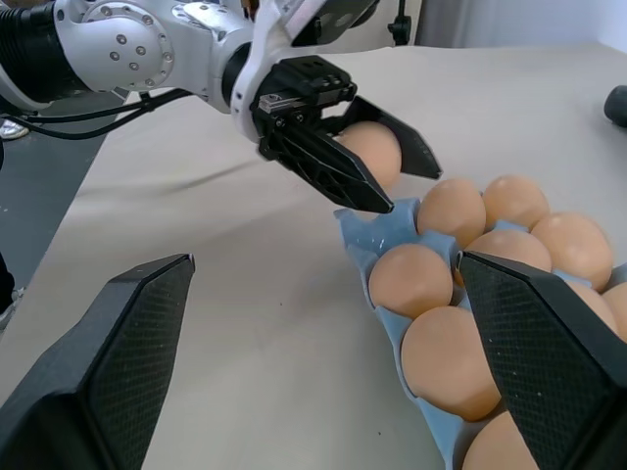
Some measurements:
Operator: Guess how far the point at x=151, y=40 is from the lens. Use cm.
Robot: It's about 23.5 centimetres away.
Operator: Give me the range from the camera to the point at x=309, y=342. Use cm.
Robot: Estimated at 20.6 centimetres.
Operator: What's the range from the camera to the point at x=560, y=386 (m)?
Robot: Around 0.064 metres.
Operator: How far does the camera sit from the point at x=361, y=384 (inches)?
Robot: Maybe 7.4 inches.
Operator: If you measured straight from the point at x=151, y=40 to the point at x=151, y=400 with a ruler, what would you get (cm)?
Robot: Around 22.9 centimetres, point to point.
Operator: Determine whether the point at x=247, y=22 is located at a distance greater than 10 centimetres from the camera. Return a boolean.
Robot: true
